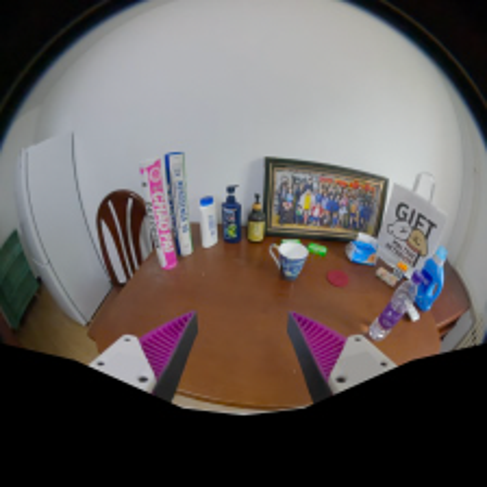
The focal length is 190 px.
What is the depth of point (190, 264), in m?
0.68
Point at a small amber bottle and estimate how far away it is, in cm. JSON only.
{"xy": [255, 227], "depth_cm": 76.4}
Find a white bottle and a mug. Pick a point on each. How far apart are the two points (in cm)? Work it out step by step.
White bottle: pixel (209, 231), depth: about 74.6 cm
Mug: pixel (292, 259), depth: about 54.4 cm
Gap across the image: about 29.4 cm
Depth gap = 74.6 - 54.4 = 20.2 cm
Straight-line distance = sqrt(gap across the image^2 + depth gap^2) = sqrt(29.4^2 + 20.2^2) = 35.7 cm
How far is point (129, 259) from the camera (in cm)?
100.2
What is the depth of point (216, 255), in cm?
73.0
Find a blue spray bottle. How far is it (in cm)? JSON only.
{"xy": [231, 209], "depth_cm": 72.2}
